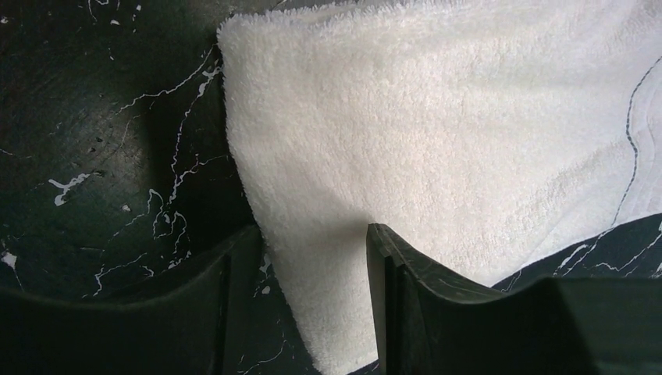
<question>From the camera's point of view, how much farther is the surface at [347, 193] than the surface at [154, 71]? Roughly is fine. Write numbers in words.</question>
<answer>Twenty-five millimetres</answer>
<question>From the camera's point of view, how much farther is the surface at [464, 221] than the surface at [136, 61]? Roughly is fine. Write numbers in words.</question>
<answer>Fifty-five millimetres</answer>
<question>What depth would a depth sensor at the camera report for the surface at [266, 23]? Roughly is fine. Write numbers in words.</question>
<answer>One hundred seven millimetres</answer>
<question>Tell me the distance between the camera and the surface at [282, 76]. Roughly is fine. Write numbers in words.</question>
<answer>One hundred sixteen millimetres</answer>
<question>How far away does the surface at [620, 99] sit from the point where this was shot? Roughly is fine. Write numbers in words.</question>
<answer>One hundred eighty-two millimetres</answer>
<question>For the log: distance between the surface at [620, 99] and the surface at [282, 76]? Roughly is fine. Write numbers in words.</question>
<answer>One hundred eighty-six millimetres</answer>
